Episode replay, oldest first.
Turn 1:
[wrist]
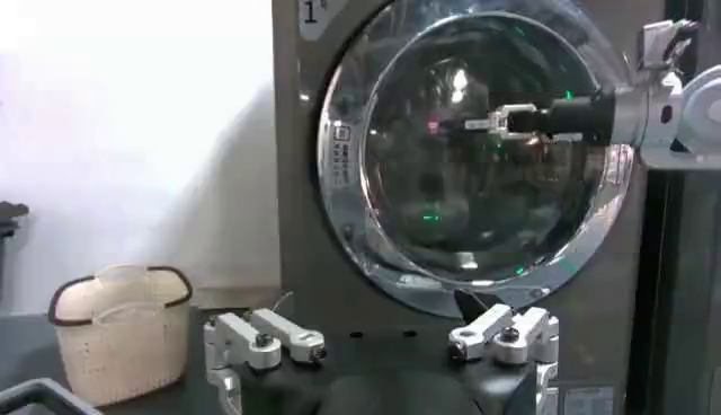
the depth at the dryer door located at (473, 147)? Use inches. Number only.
25.3

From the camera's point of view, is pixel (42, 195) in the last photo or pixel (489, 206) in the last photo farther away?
pixel (42, 195) in the last photo

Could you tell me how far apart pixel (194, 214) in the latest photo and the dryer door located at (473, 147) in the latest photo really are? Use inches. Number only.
47.4

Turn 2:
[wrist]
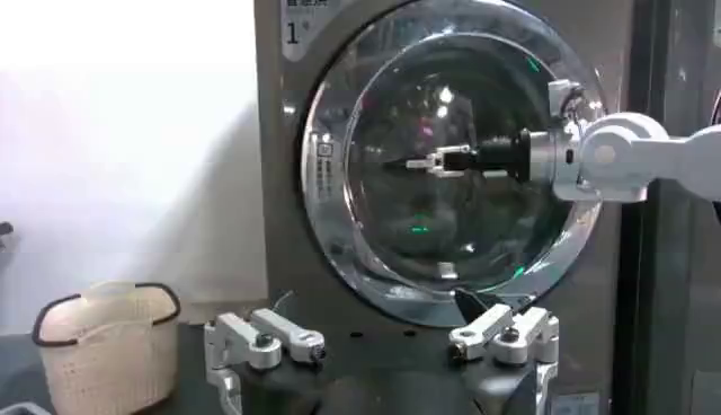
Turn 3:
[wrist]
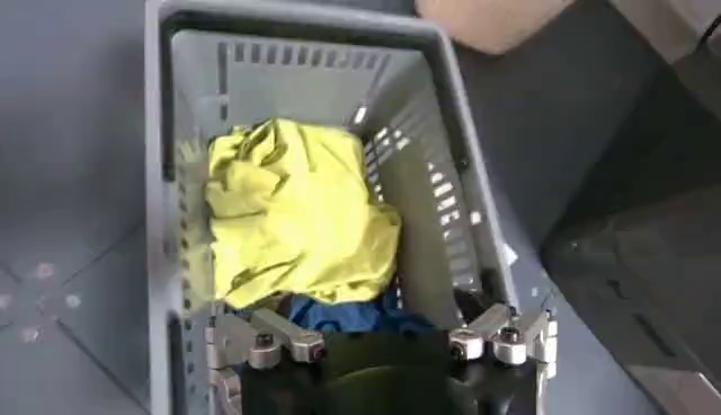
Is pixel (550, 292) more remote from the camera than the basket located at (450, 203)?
yes

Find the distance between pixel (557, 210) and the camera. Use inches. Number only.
28.5

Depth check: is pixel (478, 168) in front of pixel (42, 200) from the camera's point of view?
yes

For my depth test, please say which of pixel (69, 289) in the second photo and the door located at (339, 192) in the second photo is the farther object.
pixel (69, 289) in the second photo

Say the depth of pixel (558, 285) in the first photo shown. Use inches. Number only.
25.2

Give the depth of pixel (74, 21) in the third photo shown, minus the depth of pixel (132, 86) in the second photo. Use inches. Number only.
-33.7

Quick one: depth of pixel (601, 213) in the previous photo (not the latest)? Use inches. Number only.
27.8

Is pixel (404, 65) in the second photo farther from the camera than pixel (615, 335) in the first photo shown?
no

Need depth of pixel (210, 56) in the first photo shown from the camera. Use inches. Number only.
55.1

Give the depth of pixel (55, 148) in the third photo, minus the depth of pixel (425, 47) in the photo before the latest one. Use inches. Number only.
-4.8

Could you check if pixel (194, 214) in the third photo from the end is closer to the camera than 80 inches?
yes

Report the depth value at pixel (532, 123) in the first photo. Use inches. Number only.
16.9

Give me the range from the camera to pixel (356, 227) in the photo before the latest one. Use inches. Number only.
24.4

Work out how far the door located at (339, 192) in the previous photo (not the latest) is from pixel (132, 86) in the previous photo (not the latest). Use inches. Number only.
48.1

